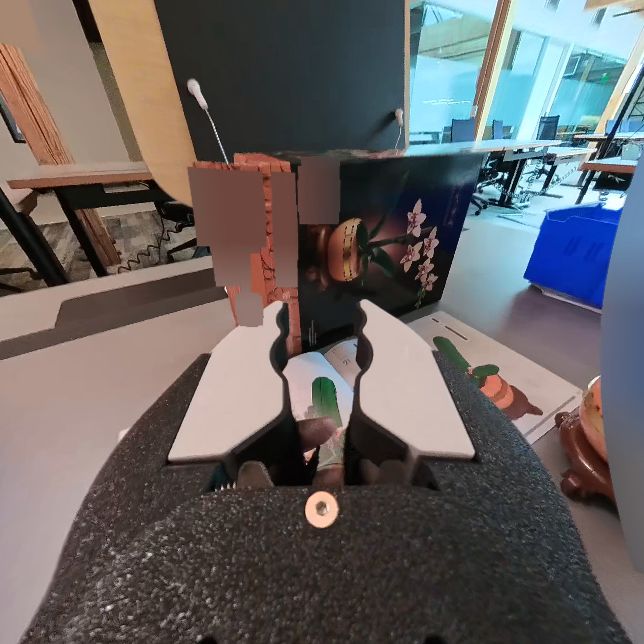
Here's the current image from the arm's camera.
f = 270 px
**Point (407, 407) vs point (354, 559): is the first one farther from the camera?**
yes

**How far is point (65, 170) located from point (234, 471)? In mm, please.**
about 1946 mm

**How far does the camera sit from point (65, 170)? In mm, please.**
about 1335 mm

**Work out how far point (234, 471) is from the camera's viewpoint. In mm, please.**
about 64 mm

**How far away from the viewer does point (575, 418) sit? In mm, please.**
about 209 mm

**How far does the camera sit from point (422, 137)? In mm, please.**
about 4981 mm

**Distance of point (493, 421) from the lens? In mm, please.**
about 69 mm

